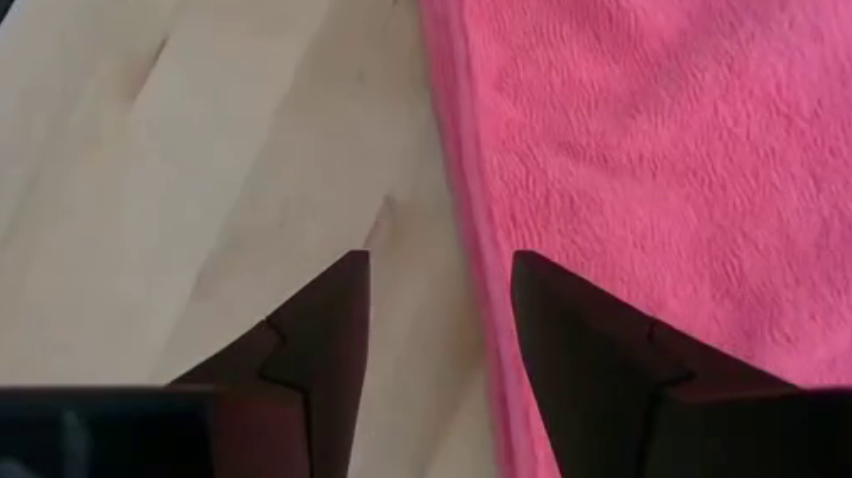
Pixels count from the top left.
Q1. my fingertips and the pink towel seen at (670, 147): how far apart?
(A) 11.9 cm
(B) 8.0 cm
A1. A

